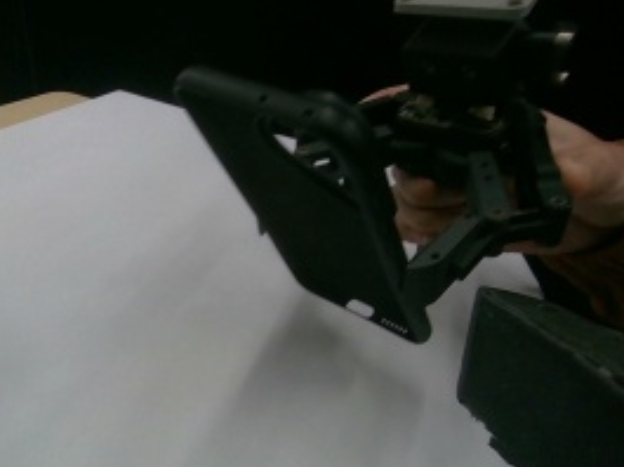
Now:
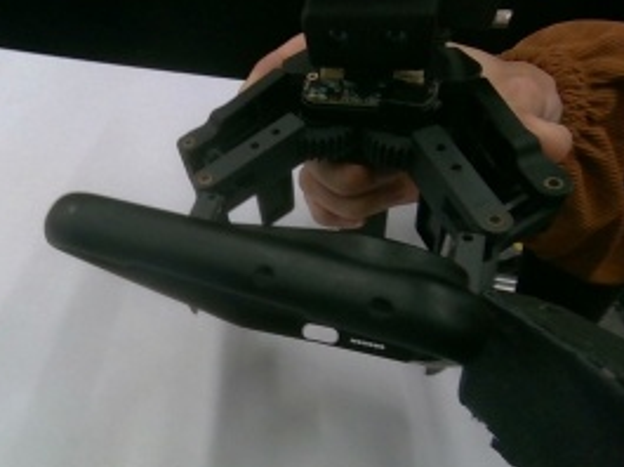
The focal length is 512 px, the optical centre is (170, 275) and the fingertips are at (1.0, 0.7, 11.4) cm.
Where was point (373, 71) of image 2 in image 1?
[455, 104]
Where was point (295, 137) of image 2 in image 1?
[382, 142]
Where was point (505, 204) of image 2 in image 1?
[518, 210]
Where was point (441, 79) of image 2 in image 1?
[509, 121]
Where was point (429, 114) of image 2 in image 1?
[487, 142]
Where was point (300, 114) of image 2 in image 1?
[392, 127]
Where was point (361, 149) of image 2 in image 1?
[431, 165]
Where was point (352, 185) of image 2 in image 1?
[421, 196]
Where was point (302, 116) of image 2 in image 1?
[393, 129]
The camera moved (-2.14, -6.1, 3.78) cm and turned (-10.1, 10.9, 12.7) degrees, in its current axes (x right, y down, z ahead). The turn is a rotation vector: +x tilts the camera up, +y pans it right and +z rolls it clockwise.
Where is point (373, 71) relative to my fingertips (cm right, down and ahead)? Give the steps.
Same point in image 1: (455, 104)
Lens distortion: small
Without the rotation = (455, 104) rotated by (10.1, -10.9, -12.7) degrees = (304, -35)
Parallax in y = -35 − 71 = -106 px
Pixels from centre = -35 − 275 = -310 px
Depth = (focal length × move down − pixels from centre × move ahead) / parallax = (512 × (-6.1) − (-310) × 3.78) / (-106) = (-3123.2 − (-1171.8)) / (-106) = -1951.4 / (-106) = 18.4 cm
Right of the camera = (x − centre x) × depth / focal length = (373 − 170) × 18.4 / 512 = 7.3 cm
Down from the camera = (y − centre y) × depth / focal length = (71 − 275) × 18.4 / 512 = -7.3 cm
Offset = (right, down, depth) − fingertips = (7.3, -7.3, 18.4) − (1.0, 0.7, 11.4) = (6.3, -8.0, 7.0) cm
Between the fingers? no
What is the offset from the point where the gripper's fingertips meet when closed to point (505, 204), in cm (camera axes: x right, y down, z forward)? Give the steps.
Same point in image 1: (518, 210)
Lens distortion: small
Without the rotation = (518, 210) rotated by (10.1, -10.9, -12.7) degrees = (373, 65)
Parallax in y = 65 − 204 = -139 px
Pixels from centre = 65 − 275 = -210 px
Depth = (focal length × move down − pixels from centre × move ahead) / parallax = (512 × (-6.1) − (-210) × 3.78) / (-139) = (-3123.2 − (-793.8)) / (-139) = -2329.4 / (-139) = 16.8 cm
Right of the camera = (x − centre x) × depth / focal length = (505 − 170) × 16.8 / 512 = 11.0 cm
Down from the camera = (y − centre y) × depth / focal length = (204 − 275) × 16.8 / 512 = -2.3 cm
Offset = (right, down, depth) − fingertips = (11.0, -2.3, 16.8) − (1.0, 0.7, 11.4) = (10.0, -3.0, 5.4) cm
Between the fingers? no
